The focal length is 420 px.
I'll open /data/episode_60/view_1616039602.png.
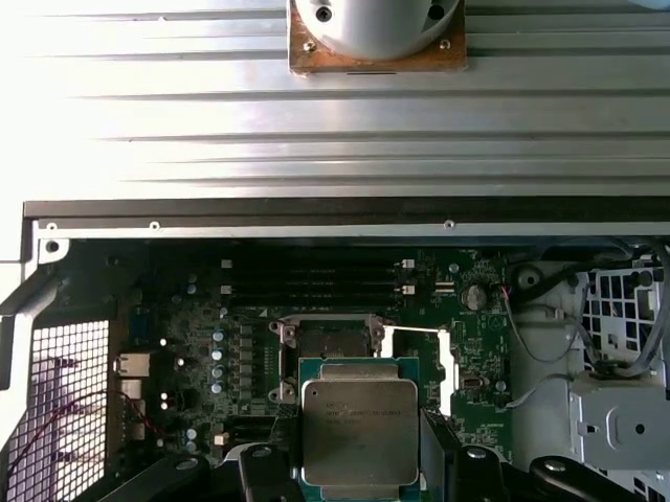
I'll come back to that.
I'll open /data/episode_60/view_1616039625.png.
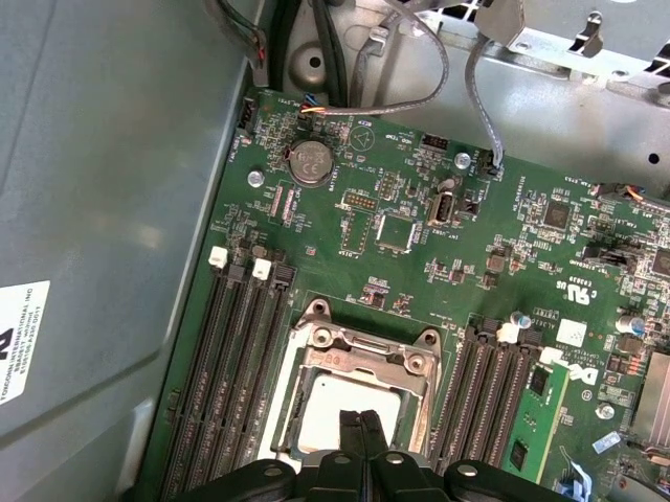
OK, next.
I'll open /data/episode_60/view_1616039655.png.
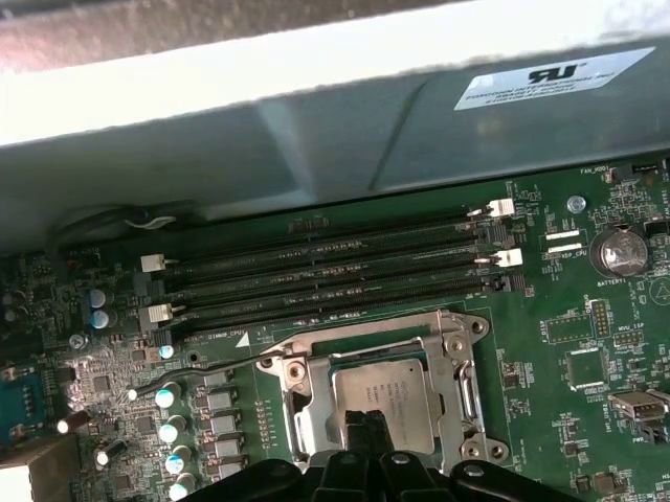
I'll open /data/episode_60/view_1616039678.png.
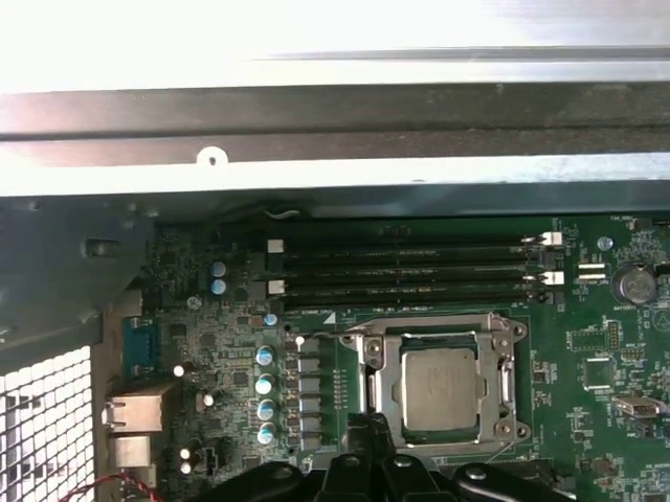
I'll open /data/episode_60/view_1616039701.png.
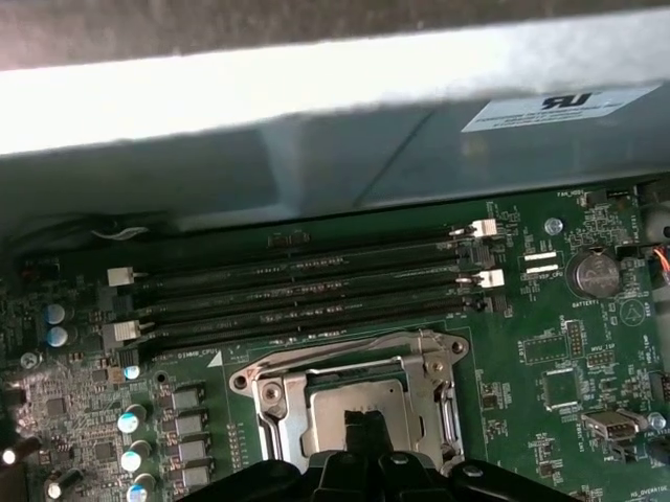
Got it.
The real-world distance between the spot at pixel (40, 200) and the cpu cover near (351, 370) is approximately 123 mm.
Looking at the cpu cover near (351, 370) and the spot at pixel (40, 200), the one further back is the cpu cover near (351, 370).
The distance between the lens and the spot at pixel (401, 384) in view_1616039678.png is 217 mm.
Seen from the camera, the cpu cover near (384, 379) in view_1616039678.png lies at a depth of 216 mm.
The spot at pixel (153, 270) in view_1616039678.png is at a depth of 221 mm.
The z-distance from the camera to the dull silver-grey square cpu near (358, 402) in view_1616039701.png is 169 mm.
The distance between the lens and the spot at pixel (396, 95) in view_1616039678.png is 75 mm.
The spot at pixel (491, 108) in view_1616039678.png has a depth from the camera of 76 mm.
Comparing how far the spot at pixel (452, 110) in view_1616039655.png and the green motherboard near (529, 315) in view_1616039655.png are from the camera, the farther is the green motherboard near (529, 315) in view_1616039655.png.
